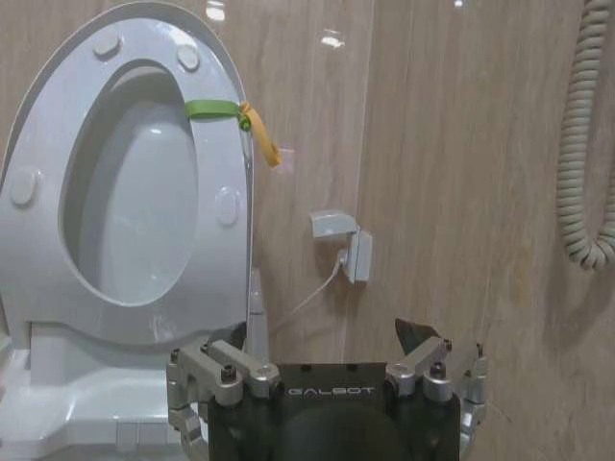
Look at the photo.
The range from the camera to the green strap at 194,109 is 51 centimeters.
